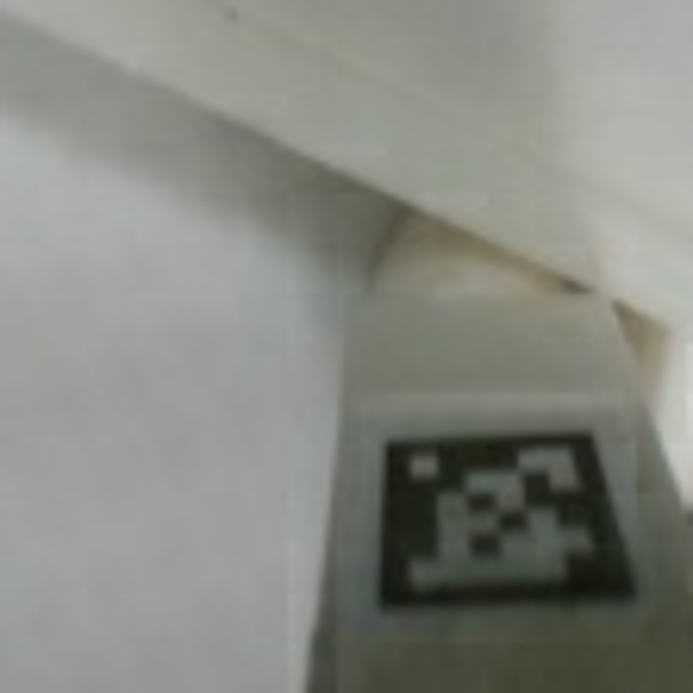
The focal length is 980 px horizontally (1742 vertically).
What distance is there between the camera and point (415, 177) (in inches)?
4.27

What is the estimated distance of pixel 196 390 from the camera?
0.14 metres

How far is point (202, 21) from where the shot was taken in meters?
0.11

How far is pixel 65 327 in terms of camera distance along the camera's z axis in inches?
5.61

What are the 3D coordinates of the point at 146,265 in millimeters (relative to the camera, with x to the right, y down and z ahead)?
(-27, -6, 139)

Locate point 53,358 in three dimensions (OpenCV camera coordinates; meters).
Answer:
(-0.041, 0.001, 0.144)

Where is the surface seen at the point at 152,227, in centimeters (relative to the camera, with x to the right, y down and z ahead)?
(-2.6, -0.9, 13.7)

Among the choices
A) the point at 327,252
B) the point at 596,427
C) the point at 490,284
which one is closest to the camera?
the point at 596,427

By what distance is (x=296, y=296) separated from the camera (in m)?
0.14

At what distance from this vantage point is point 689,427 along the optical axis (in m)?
0.11

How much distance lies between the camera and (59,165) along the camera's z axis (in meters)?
0.14

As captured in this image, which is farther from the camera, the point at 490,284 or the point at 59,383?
the point at 59,383

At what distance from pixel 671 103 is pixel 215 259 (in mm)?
63

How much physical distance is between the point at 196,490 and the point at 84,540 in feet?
0.06

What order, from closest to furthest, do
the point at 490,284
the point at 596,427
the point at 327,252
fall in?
the point at 596,427 < the point at 490,284 < the point at 327,252

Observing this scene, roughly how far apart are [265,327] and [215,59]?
34 millimetres

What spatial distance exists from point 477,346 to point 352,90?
2.1 cm

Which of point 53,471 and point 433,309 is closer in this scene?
point 433,309

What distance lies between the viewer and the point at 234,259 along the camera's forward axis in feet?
0.45

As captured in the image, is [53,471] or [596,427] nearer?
[596,427]

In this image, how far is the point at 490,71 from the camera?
0.10 metres

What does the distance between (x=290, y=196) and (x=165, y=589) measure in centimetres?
3.9
